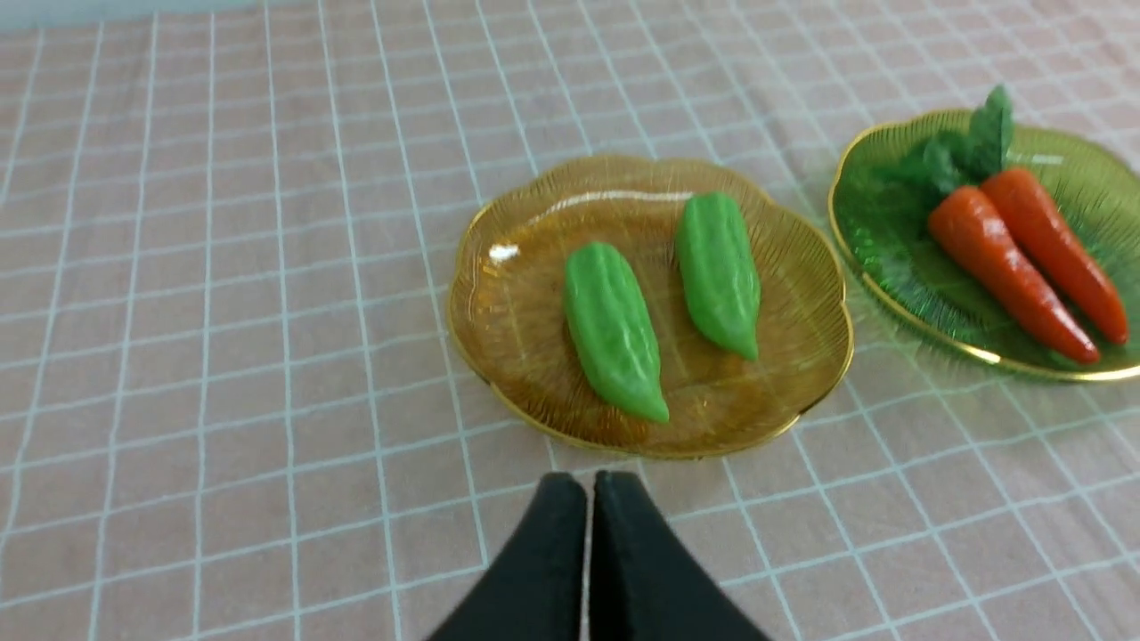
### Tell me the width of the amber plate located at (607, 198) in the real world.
The span of the amber plate located at (607, 198) from edge to edge is 24.3 cm.

